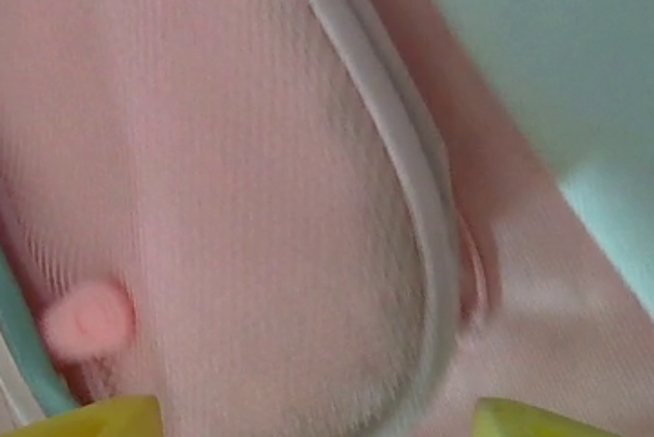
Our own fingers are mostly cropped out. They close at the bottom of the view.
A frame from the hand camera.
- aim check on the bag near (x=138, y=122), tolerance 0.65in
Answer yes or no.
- No.
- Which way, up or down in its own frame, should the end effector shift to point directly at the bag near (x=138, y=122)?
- Up.
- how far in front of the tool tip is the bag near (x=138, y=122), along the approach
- 4.7cm.
